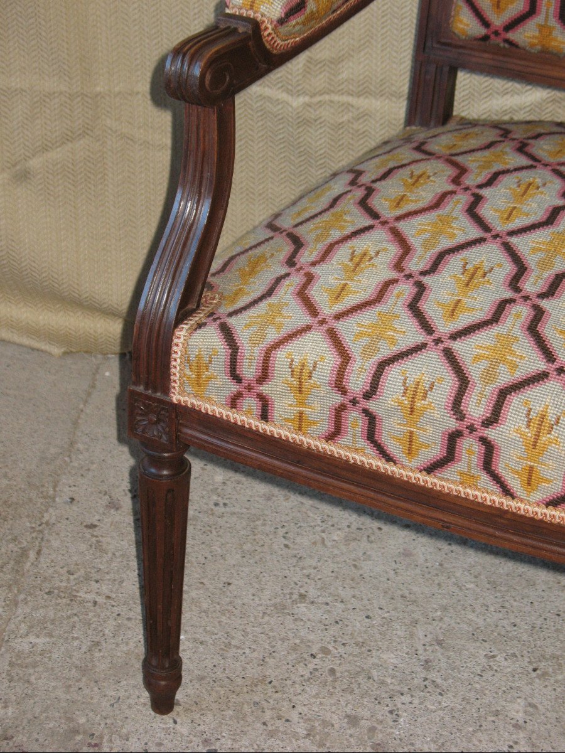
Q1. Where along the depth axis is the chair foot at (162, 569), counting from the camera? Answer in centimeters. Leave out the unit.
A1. 133

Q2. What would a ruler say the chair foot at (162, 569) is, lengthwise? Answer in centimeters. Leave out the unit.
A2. 24

